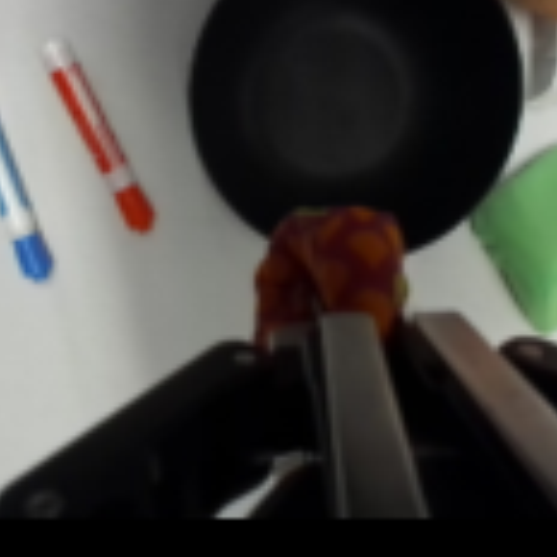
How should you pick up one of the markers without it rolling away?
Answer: Close your fingers gently across the middle of its barrel from both sides, then lift it straight up.
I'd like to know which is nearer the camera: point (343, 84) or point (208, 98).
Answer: Point (208, 98) is in front.
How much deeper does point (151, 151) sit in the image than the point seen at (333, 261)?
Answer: Estimated 0.214 m.
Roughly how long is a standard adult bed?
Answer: About two metres.
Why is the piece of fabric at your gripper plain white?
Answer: It isn't plain white; the fabric is patterned in dark red and orange.
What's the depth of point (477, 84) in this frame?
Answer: Close to 0.334 m.
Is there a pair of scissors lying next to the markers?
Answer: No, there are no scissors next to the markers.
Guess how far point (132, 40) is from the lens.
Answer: Close to 0.335 m.
